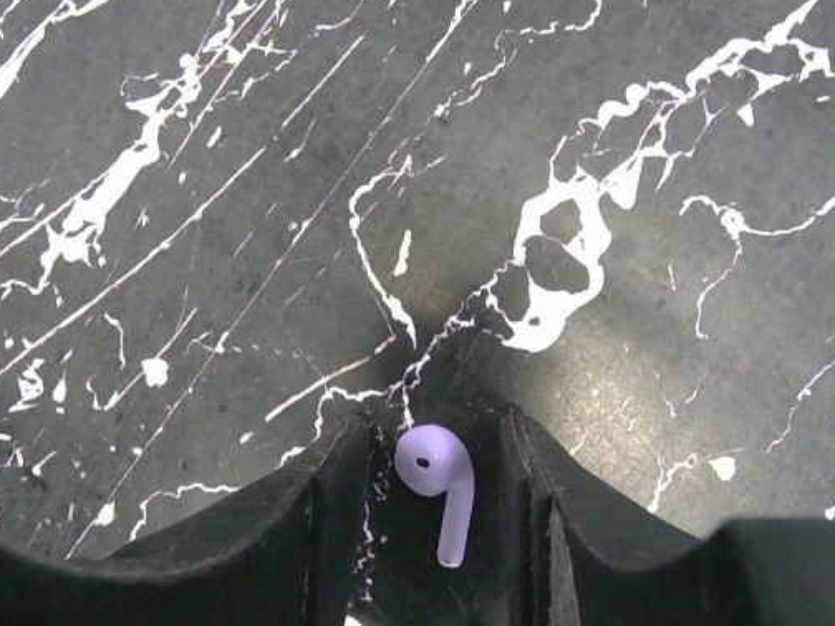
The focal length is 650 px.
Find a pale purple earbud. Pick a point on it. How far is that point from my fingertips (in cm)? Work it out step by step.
Where the fingertips would meet: at (432, 427), depth ≈ 14.9 cm
Pale purple earbud: at (431, 462), depth ≈ 15.1 cm
Forward = object depth − fingertip depth = 15.1 − 14.9 = 0.2 cm
Right of the fingertips ≈ 0.0 cm
Down from the fingertips ≈ 0.8 cm
Straight-line distance = √(forward² + right² + down²) = √(0.2² + 0.0² + 0.8²) = 0.8 cm
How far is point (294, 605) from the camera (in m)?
0.08
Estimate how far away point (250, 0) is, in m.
0.15
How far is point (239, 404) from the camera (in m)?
0.15
